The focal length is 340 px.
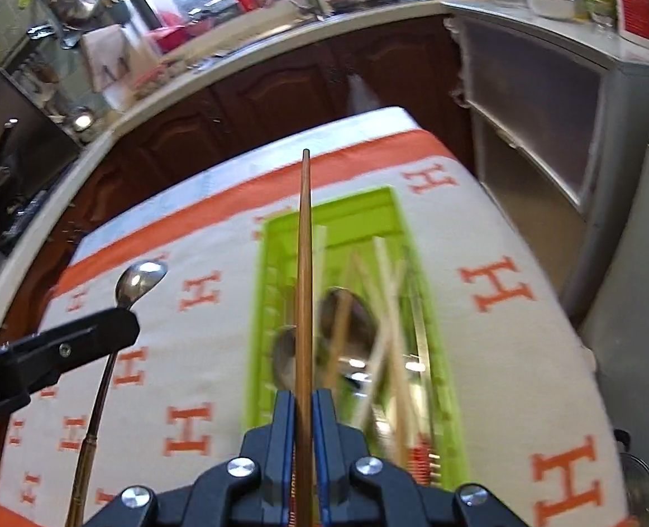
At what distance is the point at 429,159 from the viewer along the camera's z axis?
0.367 metres

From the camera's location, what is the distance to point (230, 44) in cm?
120.0

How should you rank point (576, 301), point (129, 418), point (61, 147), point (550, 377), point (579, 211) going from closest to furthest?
point (550, 377)
point (129, 418)
point (579, 211)
point (576, 301)
point (61, 147)

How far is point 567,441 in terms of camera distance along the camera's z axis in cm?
14.6

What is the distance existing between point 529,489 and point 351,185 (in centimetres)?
33.1

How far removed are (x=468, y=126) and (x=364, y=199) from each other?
3.126 ft

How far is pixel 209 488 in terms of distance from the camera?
0.205ft

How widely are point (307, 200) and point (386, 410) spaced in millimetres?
129

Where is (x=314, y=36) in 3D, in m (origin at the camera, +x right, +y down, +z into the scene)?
(-0.016, -0.637, 0.797)

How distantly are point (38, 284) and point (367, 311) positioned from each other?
2.255 feet

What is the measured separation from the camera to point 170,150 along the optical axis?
97.6cm

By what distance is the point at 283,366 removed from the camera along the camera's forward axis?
0.216 meters

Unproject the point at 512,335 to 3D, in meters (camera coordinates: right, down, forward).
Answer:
(0.131, 0.045, 0.207)

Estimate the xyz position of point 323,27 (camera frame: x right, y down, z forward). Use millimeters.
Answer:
(9, -656, 780)

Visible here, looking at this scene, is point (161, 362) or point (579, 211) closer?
point (161, 362)

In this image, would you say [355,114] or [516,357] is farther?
[355,114]

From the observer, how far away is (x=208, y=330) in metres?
0.298

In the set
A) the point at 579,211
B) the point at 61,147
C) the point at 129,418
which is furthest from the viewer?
the point at 61,147

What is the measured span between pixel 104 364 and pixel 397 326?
321 millimetres

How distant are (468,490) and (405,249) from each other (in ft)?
0.659

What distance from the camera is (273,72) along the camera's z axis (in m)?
0.867

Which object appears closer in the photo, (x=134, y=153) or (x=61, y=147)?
(x=61, y=147)

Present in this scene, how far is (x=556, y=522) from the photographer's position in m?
0.116
